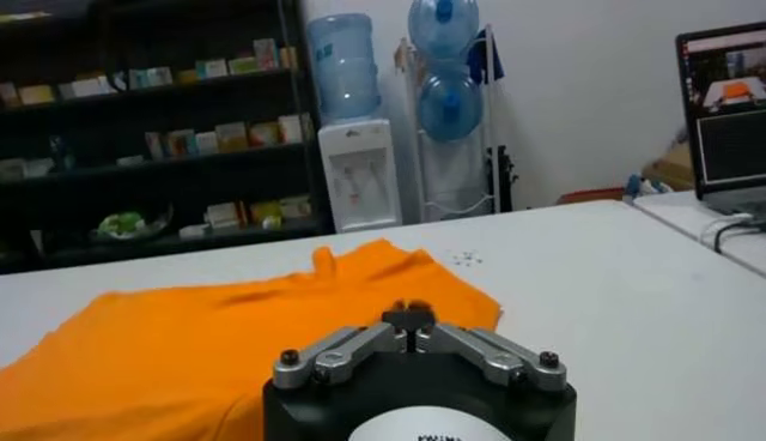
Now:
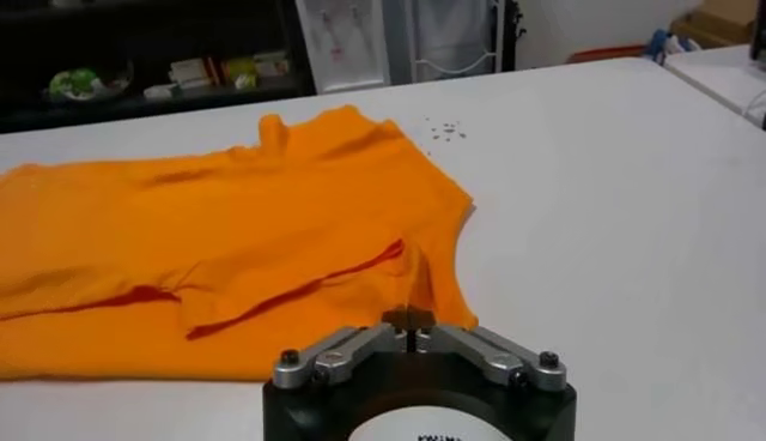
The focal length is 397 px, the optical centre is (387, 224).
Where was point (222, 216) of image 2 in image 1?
[290, 326]
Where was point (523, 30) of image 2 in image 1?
[516, 177]
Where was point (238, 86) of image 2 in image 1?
[265, 226]
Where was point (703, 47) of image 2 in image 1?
[674, 189]
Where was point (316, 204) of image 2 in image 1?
[369, 315]
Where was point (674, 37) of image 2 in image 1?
[647, 181]
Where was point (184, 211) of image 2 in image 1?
[257, 323]
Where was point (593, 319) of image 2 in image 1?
[605, 394]
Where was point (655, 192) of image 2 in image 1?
[640, 300]
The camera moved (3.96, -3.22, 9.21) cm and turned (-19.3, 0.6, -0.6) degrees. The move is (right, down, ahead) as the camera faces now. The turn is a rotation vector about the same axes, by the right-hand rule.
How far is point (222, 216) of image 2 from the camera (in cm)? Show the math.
Same point in image 1: (290, 326)
Lens distortion: small
Without the rotation = (290, 326) rotated by (19.3, -0.6, 0.6) degrees = (288, 189)
Shift in x = 288 - 222 = 66 px
Pixels from centre = 288 - 387 = -99 px
Depth = (focal length * move right - pixels from centre * move ahead) / shift = (397 * 3.96 - (-99) * 9.21) / 66 = (1572.12 - (-911.79)) / 66 = 2483.91 / 66 = 37.6 cm
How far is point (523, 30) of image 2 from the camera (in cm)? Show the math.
Same point in image 1: (516, 177)
Lens distortion: small
Without the rotation = (516, 177) rotated by (19.3, -0.6, 0.6) degrees = (526, 32)
Shift in x = 526 - 523 = 3 px, too small to triangulate
Depth ≈ 169.6 cm
